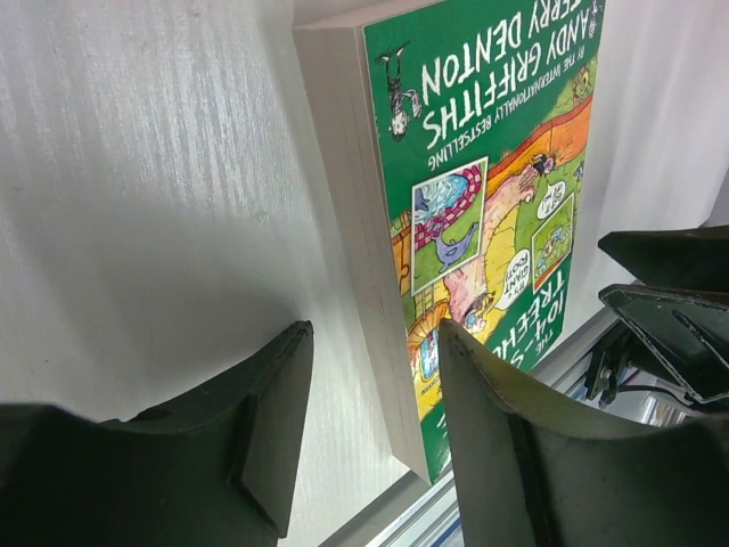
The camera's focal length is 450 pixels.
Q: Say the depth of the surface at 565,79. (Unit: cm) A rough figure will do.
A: 17 centimetres
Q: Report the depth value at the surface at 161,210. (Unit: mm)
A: 104 millimetres
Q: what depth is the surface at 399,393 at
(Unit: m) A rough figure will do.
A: 0.18 metres
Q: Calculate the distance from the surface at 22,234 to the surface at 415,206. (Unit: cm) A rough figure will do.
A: 9 centimetres
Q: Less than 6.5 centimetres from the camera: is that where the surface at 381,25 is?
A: no
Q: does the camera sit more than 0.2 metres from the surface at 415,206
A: no
